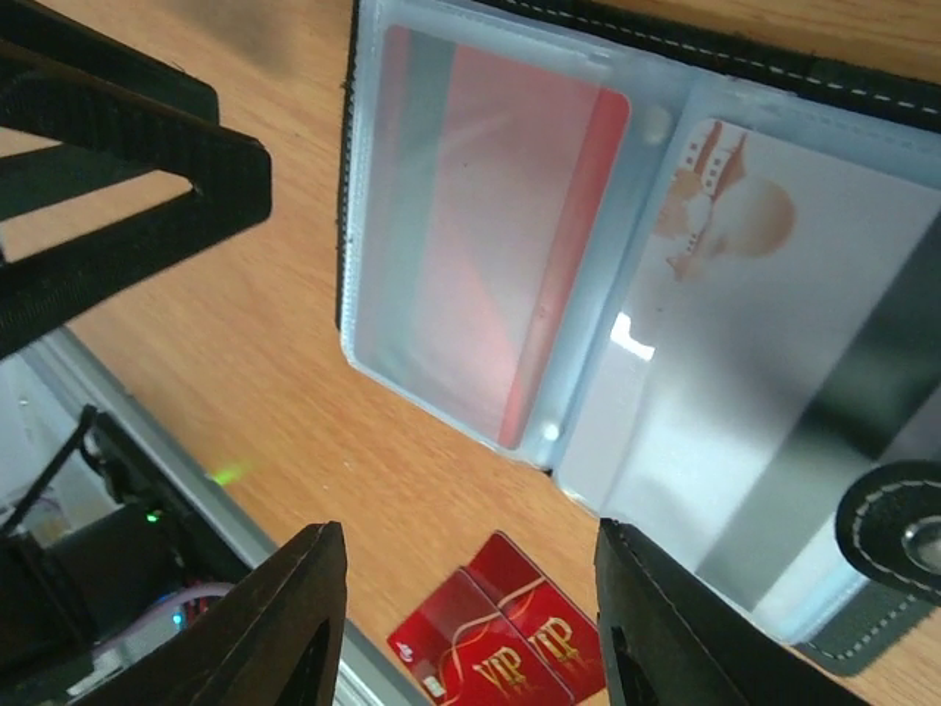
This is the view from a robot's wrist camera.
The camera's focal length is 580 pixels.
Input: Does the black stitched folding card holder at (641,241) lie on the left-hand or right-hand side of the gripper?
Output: Right, no doubt.
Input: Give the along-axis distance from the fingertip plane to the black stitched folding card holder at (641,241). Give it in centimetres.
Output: Estimated 3.2 cm.
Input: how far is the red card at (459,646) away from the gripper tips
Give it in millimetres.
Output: 140 mm in a straight line.
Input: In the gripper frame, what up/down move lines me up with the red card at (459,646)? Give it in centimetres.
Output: Go 12.0 cm down.
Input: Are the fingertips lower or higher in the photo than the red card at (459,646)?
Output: The fingertips are higher in the photo.
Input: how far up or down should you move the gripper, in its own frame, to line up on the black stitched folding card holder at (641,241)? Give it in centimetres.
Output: It's 4.4 cm up in the gripper's frame.
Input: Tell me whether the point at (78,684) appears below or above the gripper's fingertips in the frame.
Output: In the frame, the point at (78,684) is below the gripper's fingertips.
